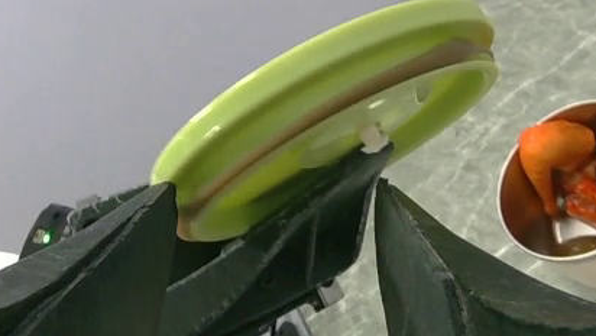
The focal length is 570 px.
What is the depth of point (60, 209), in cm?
31.5
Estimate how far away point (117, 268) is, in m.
0.101
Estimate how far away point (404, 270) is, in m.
0.105
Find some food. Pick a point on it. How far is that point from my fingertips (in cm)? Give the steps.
Where the fingertips would meet: pixel (272, 195), depth ~ 14.9 cm
Food: pixel (589, 181), depth ~ 38.6 cm
Forward = object depth - fingertip depth = 38.6 - 14.9 = 23.7 cm
Right of the fingertips ~ 20.9 cm
Down from the fingertips ~ 2.1 cm
Straight-line distance = sqrt(forward**2 + right**2 + down**2) = sqrt(23.7**2 + 20.9**2 + 2.1**2) = 31.7 cm
